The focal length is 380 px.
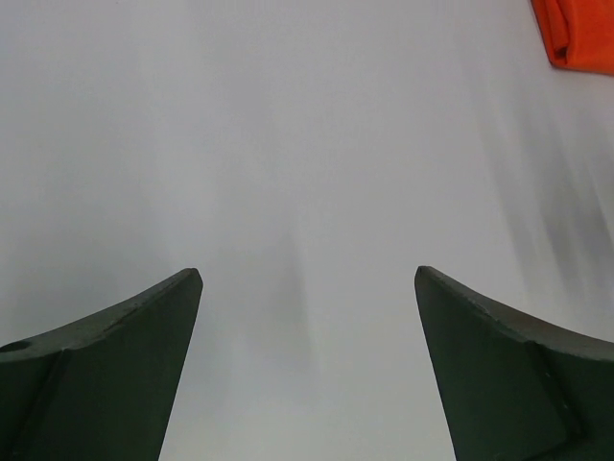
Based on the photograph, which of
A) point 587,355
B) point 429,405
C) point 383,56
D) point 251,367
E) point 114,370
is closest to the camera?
point 587,355

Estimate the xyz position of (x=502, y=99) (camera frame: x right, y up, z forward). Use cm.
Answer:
(19.4, 13.0, 37.4)

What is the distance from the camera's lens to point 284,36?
286 millimetres

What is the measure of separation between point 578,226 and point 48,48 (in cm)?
47.2

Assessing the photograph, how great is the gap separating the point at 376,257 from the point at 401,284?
27mm

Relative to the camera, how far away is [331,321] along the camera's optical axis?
0.809 ft

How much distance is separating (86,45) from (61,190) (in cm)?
9.5

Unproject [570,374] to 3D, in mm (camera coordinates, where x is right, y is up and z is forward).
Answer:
(43, -24, 61)

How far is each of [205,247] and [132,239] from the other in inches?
1.59

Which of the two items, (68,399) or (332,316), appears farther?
(332,316)

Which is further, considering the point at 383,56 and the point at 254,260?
the point at 383,56

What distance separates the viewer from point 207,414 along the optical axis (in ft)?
0.657

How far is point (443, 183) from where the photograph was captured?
1.024 feet

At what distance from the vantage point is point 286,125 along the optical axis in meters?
0.267

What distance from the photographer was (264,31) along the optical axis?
10.99 inches

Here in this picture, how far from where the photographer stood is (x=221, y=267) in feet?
0.729

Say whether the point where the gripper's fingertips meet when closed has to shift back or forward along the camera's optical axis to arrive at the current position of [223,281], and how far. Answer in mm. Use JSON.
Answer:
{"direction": "forward", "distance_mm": 71}

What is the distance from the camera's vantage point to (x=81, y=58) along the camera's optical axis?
227mm

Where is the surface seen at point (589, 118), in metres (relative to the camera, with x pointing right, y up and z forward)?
(0.327, 0.127, 0.432)

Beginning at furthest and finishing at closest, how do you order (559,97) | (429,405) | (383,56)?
(559,97) > (383,56) > (429,405)

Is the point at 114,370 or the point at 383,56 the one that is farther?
the point at 383,56

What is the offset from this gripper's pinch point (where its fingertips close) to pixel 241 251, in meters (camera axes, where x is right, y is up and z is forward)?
(-0.040, 0.004, 0.080)

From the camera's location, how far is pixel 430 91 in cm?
33.4

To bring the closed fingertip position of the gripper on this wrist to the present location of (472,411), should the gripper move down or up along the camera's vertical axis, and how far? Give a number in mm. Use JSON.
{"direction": "down", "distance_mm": 31}

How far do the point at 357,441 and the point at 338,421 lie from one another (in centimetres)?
1.9

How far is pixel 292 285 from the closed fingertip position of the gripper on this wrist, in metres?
0.094

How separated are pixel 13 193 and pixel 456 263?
0.295 m
